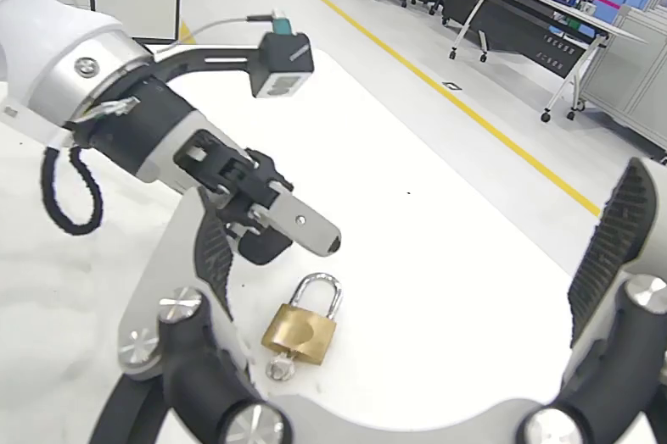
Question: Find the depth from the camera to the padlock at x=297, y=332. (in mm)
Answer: 288 mm

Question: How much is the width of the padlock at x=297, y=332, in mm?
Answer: 43 mm

